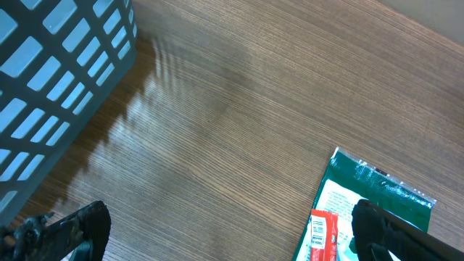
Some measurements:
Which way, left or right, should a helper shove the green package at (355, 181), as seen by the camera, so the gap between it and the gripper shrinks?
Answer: Left
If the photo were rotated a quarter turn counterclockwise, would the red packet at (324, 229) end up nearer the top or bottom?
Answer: Top
